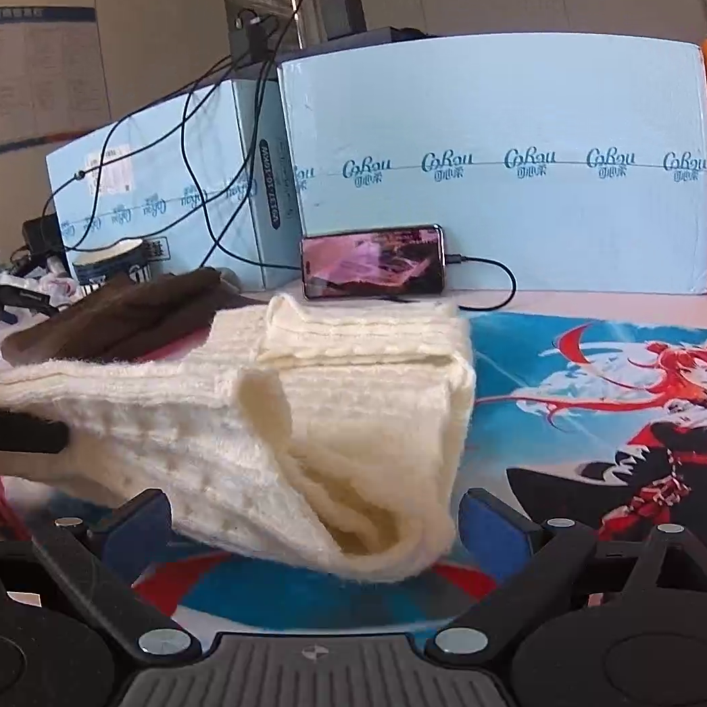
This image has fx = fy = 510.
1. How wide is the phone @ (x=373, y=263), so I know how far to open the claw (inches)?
3.0 inches
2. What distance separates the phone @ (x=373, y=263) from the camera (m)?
0.541 metres
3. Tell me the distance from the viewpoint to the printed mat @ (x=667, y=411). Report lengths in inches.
10.0 inches
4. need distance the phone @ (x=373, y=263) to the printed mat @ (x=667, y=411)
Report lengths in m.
0.356 metres
